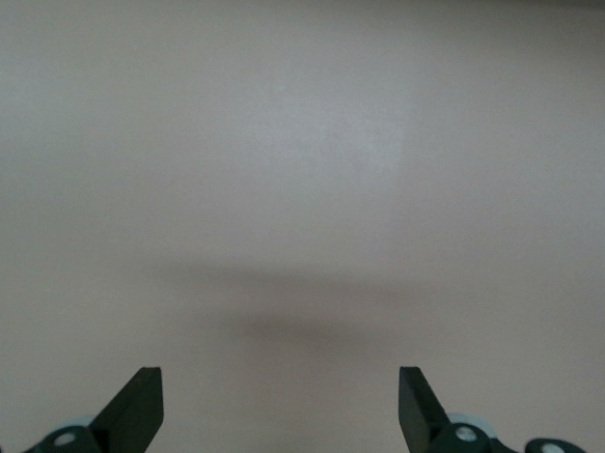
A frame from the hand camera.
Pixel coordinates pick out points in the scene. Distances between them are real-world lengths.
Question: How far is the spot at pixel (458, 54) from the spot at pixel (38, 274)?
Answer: The direct distance between the spot at pixel (458, 54) and the spot at pixel (38, 274) works out to 677 millimeters.

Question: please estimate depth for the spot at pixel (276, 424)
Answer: Relative to the camera, the spot at pixel (276, 424) sits at a depth of 605 millimeters.

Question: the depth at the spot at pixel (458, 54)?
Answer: From the viewpoint of this photo, the spot at pixel (458, 54) is 544 millimeters away.

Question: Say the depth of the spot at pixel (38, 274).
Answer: The camera is separated from the spot at pixel (38, 274) by 592 millimeters.

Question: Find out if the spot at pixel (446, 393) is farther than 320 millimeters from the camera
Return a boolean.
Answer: true

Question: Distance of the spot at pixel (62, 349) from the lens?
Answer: From where the picture was taken, the spot at pixel (62, 349) is about 602 millimeters away.

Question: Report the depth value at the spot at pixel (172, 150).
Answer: The estimated depth of the spot at pixel (172, 150) from the camera is 569 millimeters.

